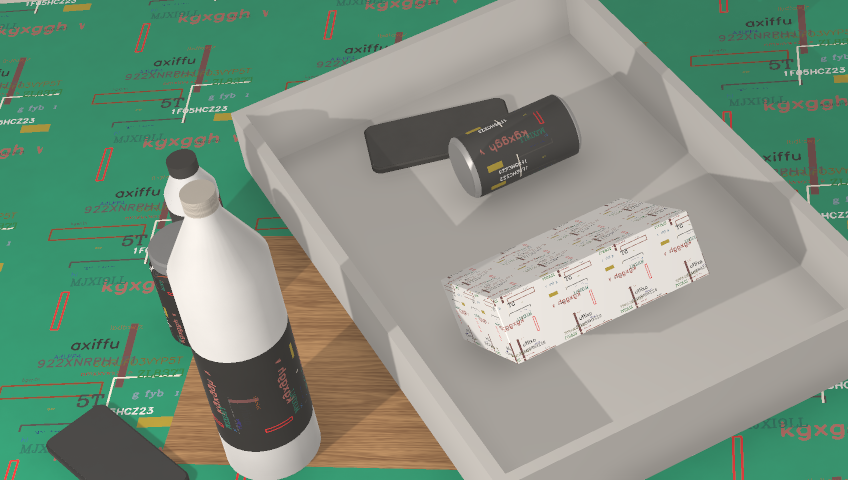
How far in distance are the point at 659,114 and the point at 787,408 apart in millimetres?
412

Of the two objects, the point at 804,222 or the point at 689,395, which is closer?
the point at 689,395

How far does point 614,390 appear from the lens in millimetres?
1843

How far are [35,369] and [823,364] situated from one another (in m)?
0.754

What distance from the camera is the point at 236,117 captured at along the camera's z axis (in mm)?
2100

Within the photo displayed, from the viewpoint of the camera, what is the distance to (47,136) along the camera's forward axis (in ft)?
7.376

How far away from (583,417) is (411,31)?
627 mm

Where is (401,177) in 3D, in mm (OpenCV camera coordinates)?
(-23, -64, 2103)

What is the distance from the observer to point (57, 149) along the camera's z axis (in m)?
2.229

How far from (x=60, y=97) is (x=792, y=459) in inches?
38.22

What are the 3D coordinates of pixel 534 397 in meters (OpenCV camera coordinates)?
(0.100, 0.143, 1.852)

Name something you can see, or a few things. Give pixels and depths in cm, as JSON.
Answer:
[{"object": "can", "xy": [515, 145], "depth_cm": 202.7}, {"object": "bottle", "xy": [241, 339], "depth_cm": 170.9}]

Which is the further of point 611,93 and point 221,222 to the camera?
point 611,93

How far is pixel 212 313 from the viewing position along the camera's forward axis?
168.6 centimetres

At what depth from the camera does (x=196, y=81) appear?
2.281 meters

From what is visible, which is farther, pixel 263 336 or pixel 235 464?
pixel 235 464

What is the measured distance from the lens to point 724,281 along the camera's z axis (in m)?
1.923

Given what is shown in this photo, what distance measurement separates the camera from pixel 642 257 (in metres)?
1.799
